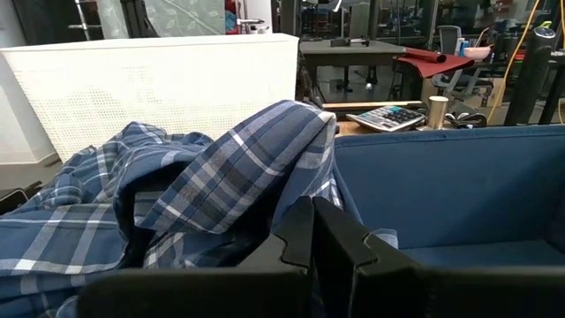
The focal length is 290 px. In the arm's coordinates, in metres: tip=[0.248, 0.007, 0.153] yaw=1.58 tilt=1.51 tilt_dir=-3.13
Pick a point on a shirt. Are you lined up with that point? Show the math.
Shirt: at (265, 150)
Where the gripper would land if lowered straight down: (311, 208)
Gap right in the picture ≈ -0.017 m
Gap up in the picture ≈ 0.001 m
Picture right, in the arm's axes = (cos(yaw), sin(yaw)) = (cos(1.58), sin(1.58)) = (-0.009, 1.000)
Picture up, in the arm's axes = (-sin(yaw), cos(yaw)) = (-1.000, -0.009)
Move = gap right * picture right + gap up * picture up = -0.017 * (-0.009, 1.000) + 0.001 * (-1.000, -0.009) = (-0.001, -0.017) m
Target = tip + move = (0.248, 0.007) + (-0.001, -0.017) = (0.247, -0.010) m
Distance to move = sqrt((-0.001)^2 + (-0.017)^2) = 0.017 m
Lined up (within 0.02 m)? 0.017 < 0.02, so yes
